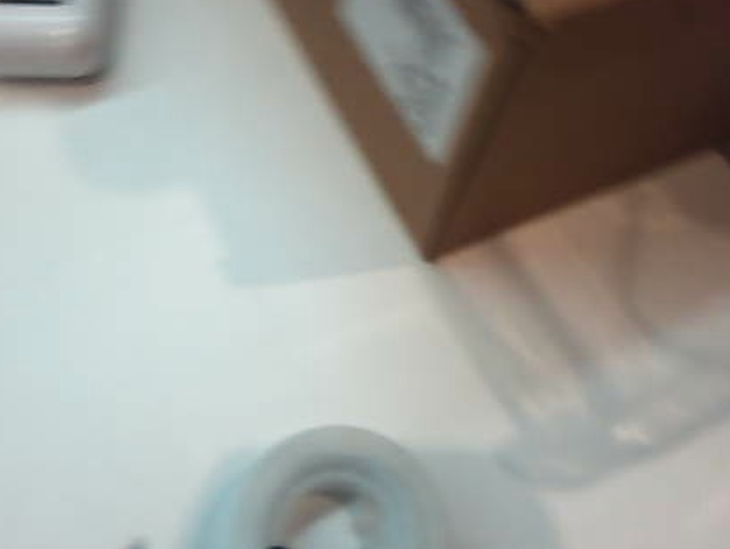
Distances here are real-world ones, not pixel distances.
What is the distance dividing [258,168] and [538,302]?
9.2 centimetres

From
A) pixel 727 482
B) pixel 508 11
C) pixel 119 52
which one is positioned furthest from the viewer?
pixel 119 52

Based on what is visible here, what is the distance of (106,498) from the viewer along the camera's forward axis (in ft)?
0.614

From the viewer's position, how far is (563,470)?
205 millimetres

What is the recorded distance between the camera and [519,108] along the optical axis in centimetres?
17.9

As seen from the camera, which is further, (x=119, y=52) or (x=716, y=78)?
(x=119, y=52)

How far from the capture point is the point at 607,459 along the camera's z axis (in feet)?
0.682

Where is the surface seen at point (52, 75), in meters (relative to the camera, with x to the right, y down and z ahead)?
(-0.095, -0.060, 0.238)

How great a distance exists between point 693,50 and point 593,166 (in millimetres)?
42

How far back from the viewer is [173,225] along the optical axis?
22.7 centimetres

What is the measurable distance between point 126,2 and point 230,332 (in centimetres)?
12.9

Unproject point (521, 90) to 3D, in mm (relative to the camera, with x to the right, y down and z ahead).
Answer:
(34, -40, 174)

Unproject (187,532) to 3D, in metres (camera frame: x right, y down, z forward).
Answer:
(-0.041, 0.060, 0.185)

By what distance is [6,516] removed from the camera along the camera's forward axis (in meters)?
0.182

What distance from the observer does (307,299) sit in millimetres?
221

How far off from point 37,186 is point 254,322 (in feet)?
0.251

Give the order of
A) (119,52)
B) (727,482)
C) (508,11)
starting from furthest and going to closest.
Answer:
(119,52)
(727,482)
(508,11)

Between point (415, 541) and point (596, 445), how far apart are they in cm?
5.5

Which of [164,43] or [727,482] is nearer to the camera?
[727,482]

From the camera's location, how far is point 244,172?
24.0cm

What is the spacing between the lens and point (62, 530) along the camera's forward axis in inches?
7.17

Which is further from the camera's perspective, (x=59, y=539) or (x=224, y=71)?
(x=224, y=71)

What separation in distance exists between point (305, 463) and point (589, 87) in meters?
0.110
